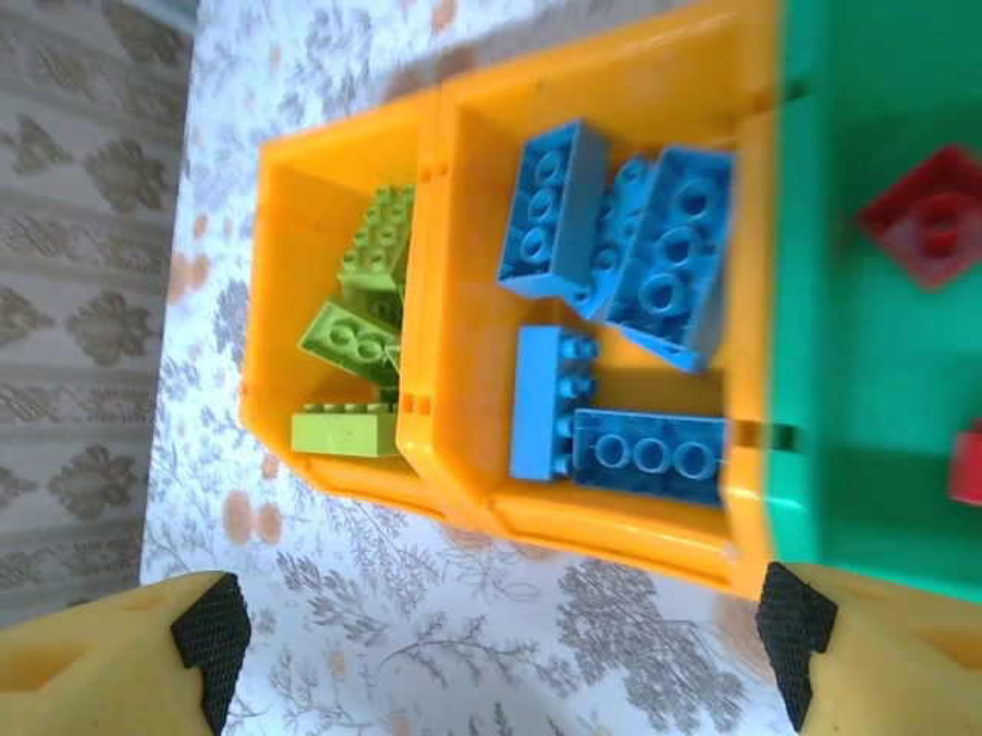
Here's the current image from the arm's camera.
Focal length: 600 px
### When swapping the small blue lego at x=666, y=456 and the red lego at x=925, y=221, which object travels toward the right of the frame: the small blue lego at x=666, y=456 or the red lego at x=925, y=221?
The small blue lego

### To drag a selection box from the center of the small blue lego at x=666, y=456 to the center of the red lego at x=925, y=221 in top-origin pixel coordinates, would the y displacement be positive or negative?
Negative

### To carry the small blue lego at x=666, y=456 over to the red lego at x=925, y=221, should the arm head toward the left side of the frame?
No

